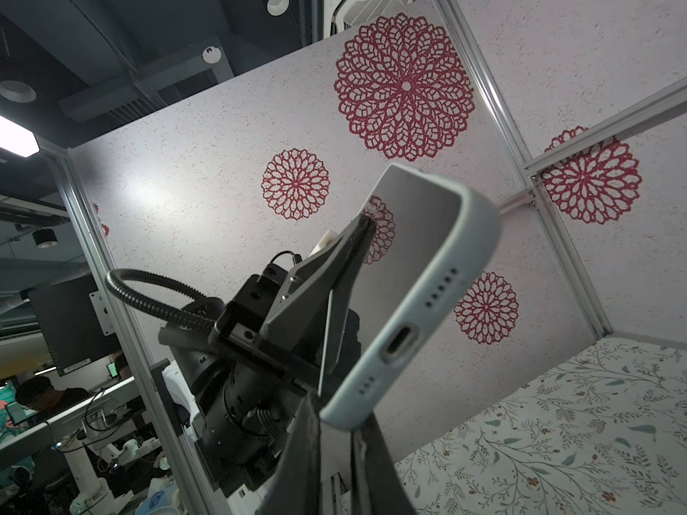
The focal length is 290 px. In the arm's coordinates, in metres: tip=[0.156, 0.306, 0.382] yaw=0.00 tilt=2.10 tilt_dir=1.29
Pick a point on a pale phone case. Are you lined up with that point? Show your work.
Pale phone case: at (442, 276)
Spot straight below the gripper: below the image
Gap right in the image ≈ 0.039 m
Gap up in the image ≈ -0.036 m, after correcting for the viewing angle (in raw pixels, the point is above the landing spot)
Image right, in the arm's axes = (cos(yaw), sin(yaw)) = (cos(0.00), sin(0.00)) = (1.000, 0.000)
Image up, in the arm's axes = (-sin(yaw), cos(yaw)) = (0.000, 1.000)
Move = gap right × image right + gap up × image up = 0.039 × (1.000, 0.000) + (-0.036) × (0.000, 1.000) = (0.039, -0.036) m
Goal = tip + move = (0.156, 0.306) + (0.039, -0.036) = (0.195, 0.270) m
Distance to move = √(0.039² + (-0.036)²) = 0.053 m
Lined up (within 0.02 m)? 0.053 ≥ 0.02, so no
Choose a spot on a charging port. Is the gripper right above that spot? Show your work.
Charging port: at (399, 341)
Spot straight below the gripper: below the image
Gap right in the image ≈ 0.026 m
Gap up in the image ≈ -0.027 m, after correcting for the viewing angle (in raw pixels, the point is above the landing spot)
Image right, in the arm's axes = (cos(yaw), sin(yaw)) = (cos(0.00), sin(0.00)) = (1.000, 0.000)
Image up, in the arm's axes = (-sin(yaw), cos(yaw)) = (0.000, 1.000)
Move = gap right × image right + gap up × image up = 0.026 × (1.000, 0.000) + (-0.027) × (0.000, 1.000) = (0.026, -0.027) m
Goal = tip + move = (0.156, 0.306) + (0.026, -0.027) = (0.182, 0.279) m
Distance to move = √(0.026² + (-0.027)²) = 0.037 m
Lined up (within 0.02 m)? 0.037 ≥ 0.02, so no
